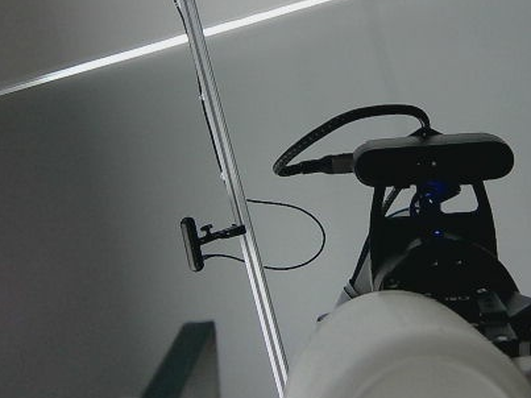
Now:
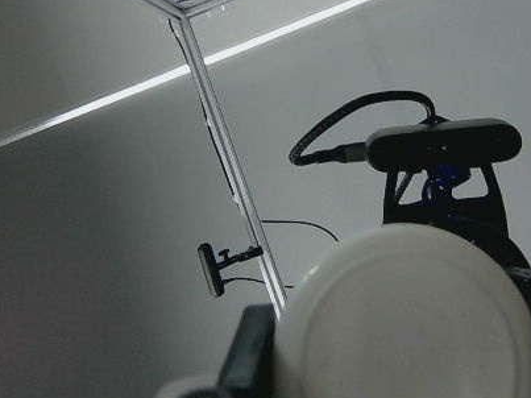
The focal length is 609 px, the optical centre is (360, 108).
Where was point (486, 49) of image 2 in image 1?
[488, 49]
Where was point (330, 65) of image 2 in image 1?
[330, 49]
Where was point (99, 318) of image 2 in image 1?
[76, 279]
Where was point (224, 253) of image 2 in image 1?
[207, 229]
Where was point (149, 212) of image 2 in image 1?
[135, 179]
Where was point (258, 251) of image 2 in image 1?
[241, 230]
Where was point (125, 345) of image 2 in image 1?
[100, 309]
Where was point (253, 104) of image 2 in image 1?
[250, 81]
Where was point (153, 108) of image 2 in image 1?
[149, 75]
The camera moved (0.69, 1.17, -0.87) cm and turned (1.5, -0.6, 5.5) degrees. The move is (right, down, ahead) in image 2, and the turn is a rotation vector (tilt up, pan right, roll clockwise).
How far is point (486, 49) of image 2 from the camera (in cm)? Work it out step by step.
In image 1: (488, 49)
Lens distortion: small
Without the rotation = (488, 49) rotated by (-1.5, 0.6, -5.5) degrees = (489, 53)
Disparity in y = 53 - 49 = 4 px, too small to triangulate
Estimated depth ~ 202.8 cm
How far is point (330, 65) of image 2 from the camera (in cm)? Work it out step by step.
In image 1: (330, 49)
Lens distortion: small
Without the rotation = (330, 49) rotated by (-1.5, 0.6, -5.5) degrees = (332, 68)
Disparity in y = 68 - 65 = 3 px, too small to triangulate
Estimated depth ~ 210.0 cm
